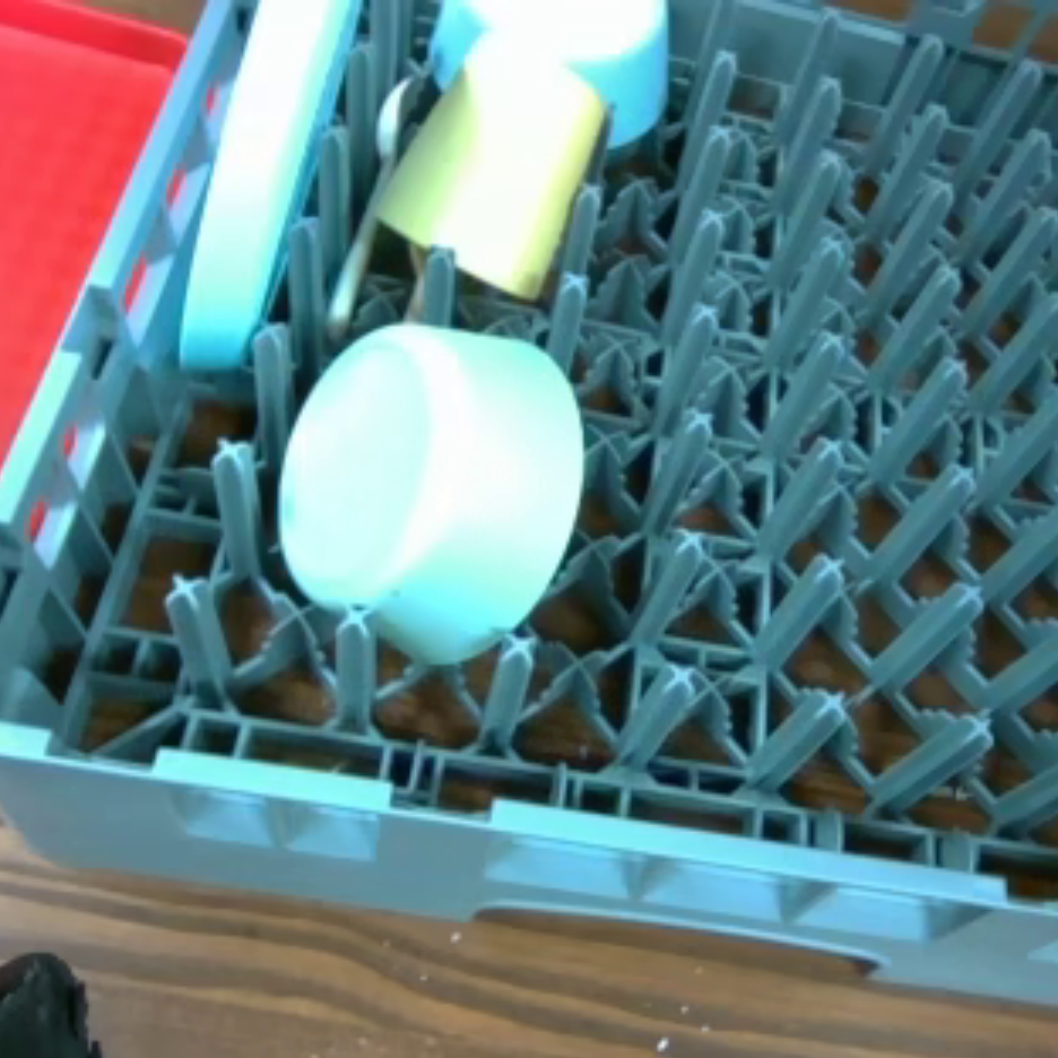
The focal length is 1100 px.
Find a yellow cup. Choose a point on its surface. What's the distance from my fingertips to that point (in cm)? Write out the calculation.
Where the fingertips would meet: pixel (607, 1011), depth ≈ 9.5 cm
Yellow cup: pixel (496, 157), depth ≈ 42.2 cm
Forward = object depth - fingertip depth = 42.2 - 9.5 = 32.7 cm
Right of the fingertips ≈ -4.3 cm
Down from the fingertips ≈ -20.8 cm
Distance = sqrt(forward^2 + right^2 + down^2) = sqrt(32.7^2 + (-4.3)^2 + (-20.8)^2) = 39.0 cm
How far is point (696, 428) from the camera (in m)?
0.453
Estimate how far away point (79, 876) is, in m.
0.377
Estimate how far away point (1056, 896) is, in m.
0.441
